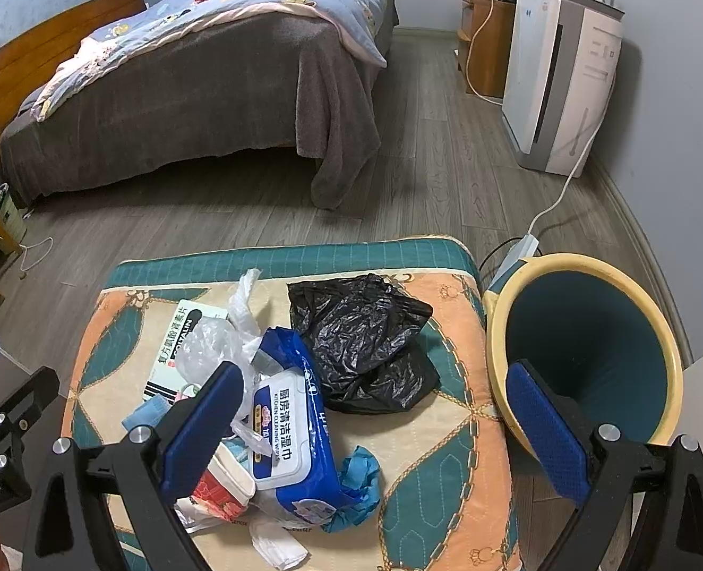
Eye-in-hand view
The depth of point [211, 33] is 0.546 m.
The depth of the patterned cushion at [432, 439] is 0.253 m.
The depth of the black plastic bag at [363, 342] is 0.289 m.
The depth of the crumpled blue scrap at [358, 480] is 0.213 m.
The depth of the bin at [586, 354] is 0.385 m.
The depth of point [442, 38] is 2.218 m.
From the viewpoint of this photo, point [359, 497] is 0.195 m away.
